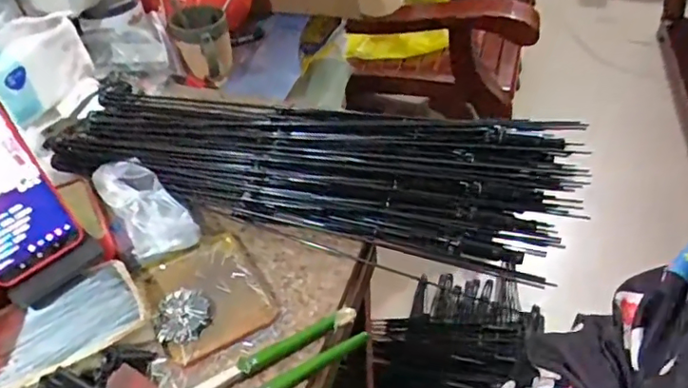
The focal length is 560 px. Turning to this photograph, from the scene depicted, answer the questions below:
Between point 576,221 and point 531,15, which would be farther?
point 531,15

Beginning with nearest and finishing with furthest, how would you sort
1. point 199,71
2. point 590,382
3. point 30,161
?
1. point 590,382
2. point 30,161
3. point 199,71

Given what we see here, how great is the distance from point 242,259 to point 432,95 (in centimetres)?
123.0

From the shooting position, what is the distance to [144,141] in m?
0.618

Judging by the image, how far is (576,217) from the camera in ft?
1.762

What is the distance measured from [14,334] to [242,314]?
7.23 inches

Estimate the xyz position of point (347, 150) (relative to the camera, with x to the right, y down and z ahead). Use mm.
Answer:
(3, -45, 584)

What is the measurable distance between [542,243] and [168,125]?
423 millimetres

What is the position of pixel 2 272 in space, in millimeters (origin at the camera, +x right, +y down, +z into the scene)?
(-279, 64, 457)

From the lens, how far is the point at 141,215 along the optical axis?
1.788 ft

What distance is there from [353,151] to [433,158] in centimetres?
8.3

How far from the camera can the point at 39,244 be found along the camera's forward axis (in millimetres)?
472

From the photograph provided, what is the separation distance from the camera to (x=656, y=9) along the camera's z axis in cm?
221.7

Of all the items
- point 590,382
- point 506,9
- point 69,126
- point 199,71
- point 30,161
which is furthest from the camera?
point 506,9

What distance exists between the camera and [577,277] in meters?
0.562

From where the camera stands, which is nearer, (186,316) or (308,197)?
(186,316)

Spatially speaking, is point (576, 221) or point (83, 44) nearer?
point (576, 221)

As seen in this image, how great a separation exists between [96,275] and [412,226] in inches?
11.77

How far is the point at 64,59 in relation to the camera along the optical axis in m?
0.719

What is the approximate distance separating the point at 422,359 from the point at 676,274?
3.111 feet

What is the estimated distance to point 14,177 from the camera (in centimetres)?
46.3

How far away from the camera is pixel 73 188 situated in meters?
0.581

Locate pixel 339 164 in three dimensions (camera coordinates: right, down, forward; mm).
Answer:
(-4, -31, 581)
